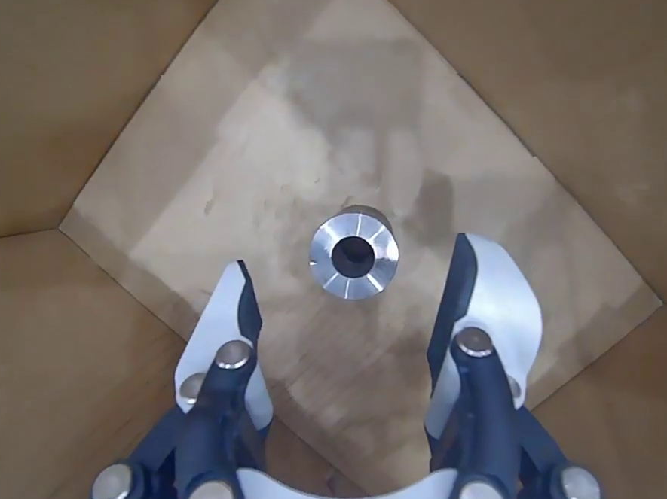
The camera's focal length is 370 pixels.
<question>depth from camera for the metal cylinder seen at (353, 257)
No need to be exact.</question>
<answer>Close to 0.17 m.</answer>
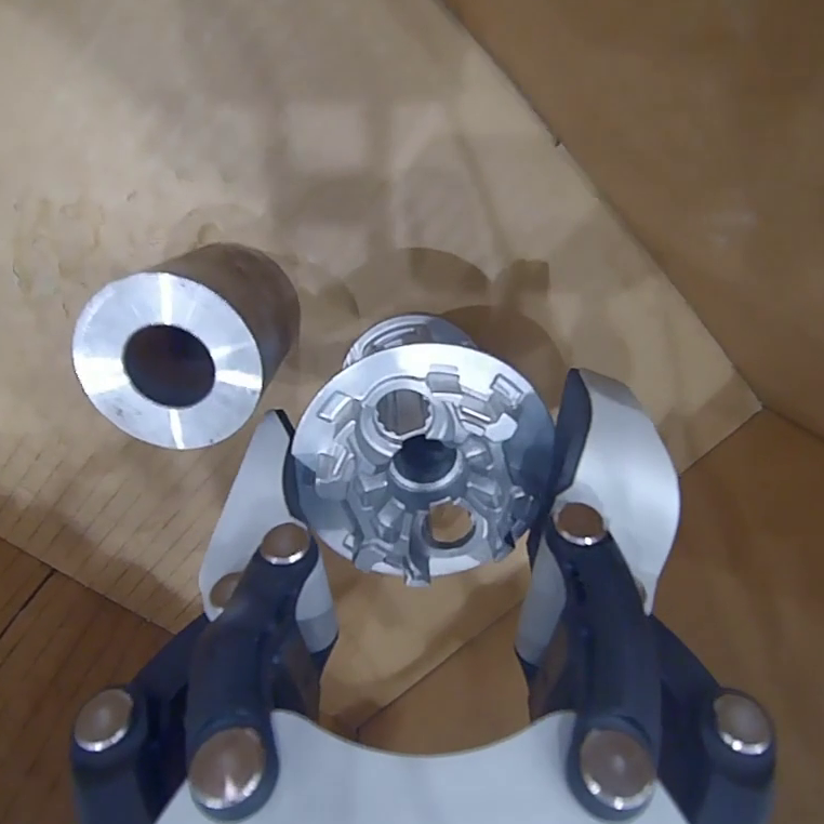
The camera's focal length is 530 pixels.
<question>depth from camera for the toothed metal hub seen at (422, 453)
No need to be exact.</question>
<answer>Close to 0.11 m.</answer>
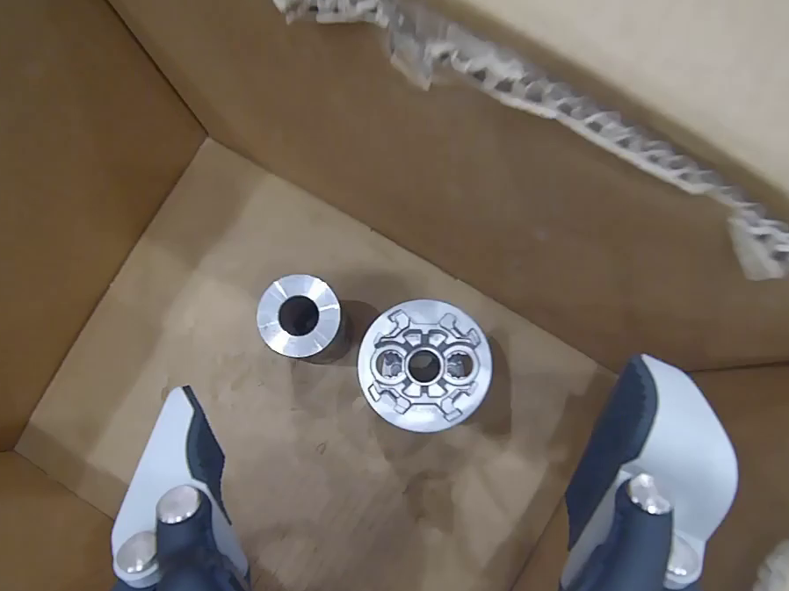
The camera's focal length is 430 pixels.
<question>depth from camera for the round metal disc seen at (298, 310)
No need to be exact.</question>
<answer>Close to 0.20 m.</answer>
